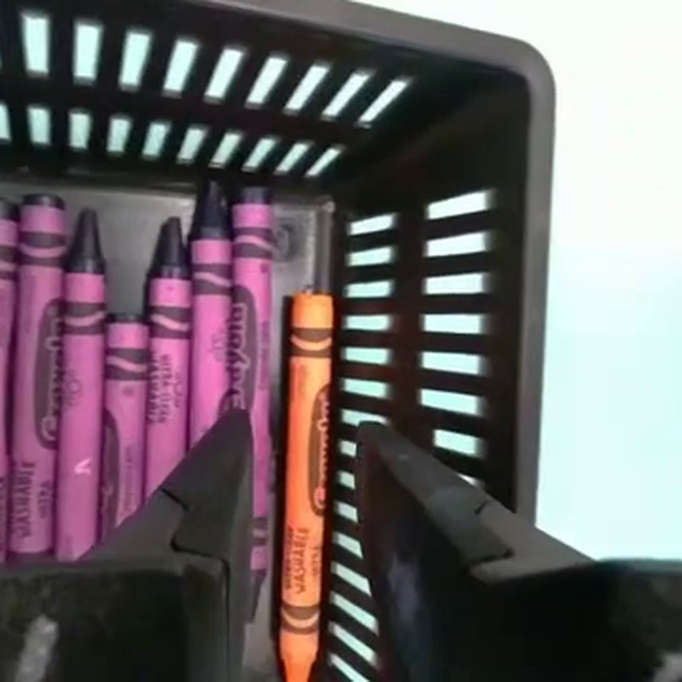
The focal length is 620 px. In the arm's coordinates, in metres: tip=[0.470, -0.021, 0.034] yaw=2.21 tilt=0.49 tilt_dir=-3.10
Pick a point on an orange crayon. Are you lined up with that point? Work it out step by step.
Orange crayon: at (311, 324)
Where the gripper would land: (256, 430)
Error right in the image ≈ 0.013 m
Error up in the image ≈ 0.024 m
Image right, in the arm's axes = (cos(yaw), sin(yaw)) = (cos(2.21), sin(2.21)) = (-0.597, 0.803)
Image up, in the arm's axes = (-sin(yaw), cos(yaw)) = (-0.803, -0.597)
Move = error right × image right + error up × image up = 0.013 × (-0.597, 0.803) + 0.024 × (-0.803, -0.597) = (-0.027, -0.004) m
Goal = tip + move = (0.470, -0.021) + (-0.027, -0.004) = (0.443, -0.025) m
Distance to move = √((-0.027)² + (-0.004)²) = 0.027 m
Lined up (within 0.02 m)? 0.027 ≥ 0.02, so no
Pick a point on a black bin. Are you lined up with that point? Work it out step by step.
Black bin: at (391, 171)
Where the gripper would land: (256, 430)
Error right in the image ≈ 0.025 m
Error up in the image ≈ 0.057 m
Image right, in the arm's axes = (cos(yaw), sin(yaw)) = (cos(2.21), sin(2.21)) = (-0.597, 0.803)
Image up, in the arm's axes = (-sin(yaw), cos(yaw)) = (-0.803, -0.597)
Move = error right × image right + error up × image up = 0.025 × (-0.597, 0.803) + 0.057 × (-0.803, -0.597) = (-0.061, -0.014) m
Goal = tip + move = (0.470, -0.021) + (-0.061, -0.014) = (0.409, -0.035) m
Distance to move = √((-0.061)² + (-0.014)²) = 0.063 m
Lined up (within 0.02 m)? 0.063 ≥ 0.02, so no
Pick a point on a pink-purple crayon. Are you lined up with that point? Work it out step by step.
Pink-purple crayon: at (84, 285)
Where the gripper would land: (256, 430)
Error right in the image ≈ -0.039 m
Error up in the image ≈ 0.031 m
Image right, in the arm's axes = (cos(yaw), sin(yaw)) = (cos(2.21), sin(2.21)) = (-0.597, 0.803)
Image up, in the arm's axes = (-sin(yaw), cos(yaw)) = (-0.803, -0.597)
Move = error right × image right + error up × image up = -0.039 × (-0.597, 0.803) + 0.031 × (-0.803, -0.597) = (-0.002, -0.050) m
Goal = tip + move = (0.470, -0.021) + (-0.002, -0.050) = (0.468, -0.071) m
Distance to move = √((-0.002)² + (-0.050)²) = 0.050 m
Lined up (within 0.02 m)? 0.050 ≥ 0.02, so no
